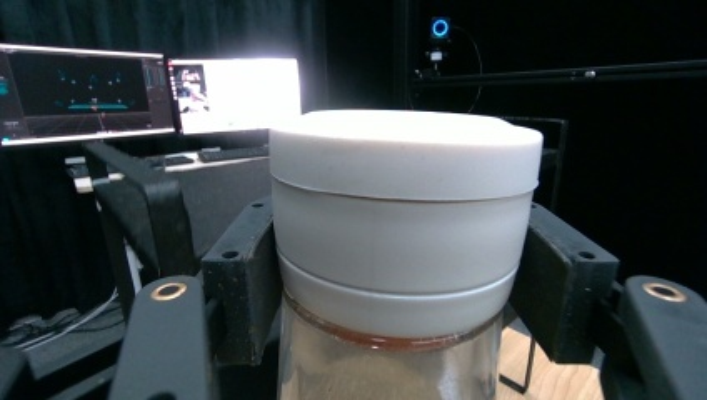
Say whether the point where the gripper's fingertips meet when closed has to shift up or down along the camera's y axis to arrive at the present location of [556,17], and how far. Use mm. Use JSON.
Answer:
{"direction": "up", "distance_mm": 531}

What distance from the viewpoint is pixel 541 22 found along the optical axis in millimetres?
1063

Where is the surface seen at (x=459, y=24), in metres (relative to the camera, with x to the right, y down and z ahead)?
(0.380, -0.635, 1.296)

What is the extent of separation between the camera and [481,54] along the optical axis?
124.8 centimetres

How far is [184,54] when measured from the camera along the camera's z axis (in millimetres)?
1644

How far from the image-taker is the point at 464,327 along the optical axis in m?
0.07

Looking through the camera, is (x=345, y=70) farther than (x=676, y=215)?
Yes

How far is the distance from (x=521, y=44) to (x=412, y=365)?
128.5cm

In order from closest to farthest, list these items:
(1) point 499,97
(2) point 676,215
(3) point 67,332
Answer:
(2) point 676,215
(1) point 499,97
(3) point 67,332

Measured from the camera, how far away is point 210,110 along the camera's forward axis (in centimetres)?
160.5

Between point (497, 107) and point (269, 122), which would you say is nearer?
point (497, 107)

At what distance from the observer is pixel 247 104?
1686 millimetres

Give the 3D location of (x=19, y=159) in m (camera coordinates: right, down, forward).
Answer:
(-1.309, -0.162, 1.407)

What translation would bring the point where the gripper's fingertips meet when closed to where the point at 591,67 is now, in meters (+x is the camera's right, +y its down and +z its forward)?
(0.608, -0.354, 0.821)

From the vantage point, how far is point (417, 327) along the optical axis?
6.6 cm

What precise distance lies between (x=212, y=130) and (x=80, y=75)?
50.0 cm

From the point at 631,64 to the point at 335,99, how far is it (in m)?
1.31

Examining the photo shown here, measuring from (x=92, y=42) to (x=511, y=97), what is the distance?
1.63 metres

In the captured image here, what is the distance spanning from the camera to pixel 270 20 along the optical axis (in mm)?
1827

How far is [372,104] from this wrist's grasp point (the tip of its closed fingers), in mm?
1640

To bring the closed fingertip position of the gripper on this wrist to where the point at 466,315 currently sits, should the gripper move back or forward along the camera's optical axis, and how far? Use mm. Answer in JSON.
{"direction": "back", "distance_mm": 46}

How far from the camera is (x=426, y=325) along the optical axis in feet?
0.21

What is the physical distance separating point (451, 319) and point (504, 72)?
1301mm

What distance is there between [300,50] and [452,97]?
0.97m

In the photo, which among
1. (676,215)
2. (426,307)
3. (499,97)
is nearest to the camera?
(426,307)

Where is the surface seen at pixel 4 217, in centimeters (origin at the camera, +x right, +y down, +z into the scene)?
(-137.4, 6.6, 141.4)
